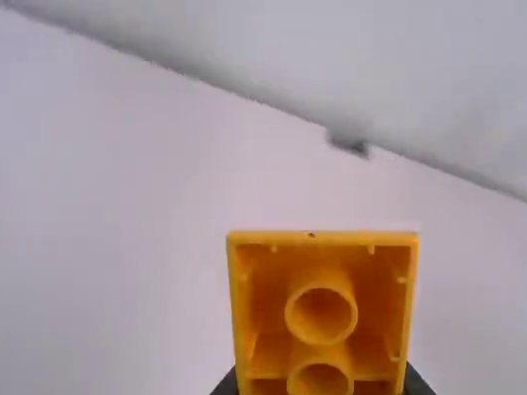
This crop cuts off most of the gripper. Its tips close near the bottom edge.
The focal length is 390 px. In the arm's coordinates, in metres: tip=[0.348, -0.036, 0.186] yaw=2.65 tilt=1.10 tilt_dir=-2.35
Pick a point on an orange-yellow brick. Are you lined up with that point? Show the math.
Orange-yellow brick: at (325, 360)
Spot straight below the gripper: (320, 380)
Error right in the picture ≈ -0.011 m
Error up in the picture ≈ -0.001 m
Picture right, in the arm's axes = (cos(yaw), sin(yaw)) = (cos(2.65), sin(2.65)) = (-0.882, 0.472)
Picture up, in the arm's axes = (-sin(yaw), cos(yaw)) = (-0.472, -0.882)
Move = error right × picture right + error up × picture up = -0.011 × (-0.882, 0.472) + (-0.001) × (-0.472, -0.882) = (0.010, -0.004) m
Goal = tip + move = (0.348, -0.036) + (0.010, -0.004) = (0.358, -0.040) m
Length of the move = √(0.010² + (-0.004)²) = 0.011 m
Lined up (within 0.02 m)? 0.011 < 0.02, so yes
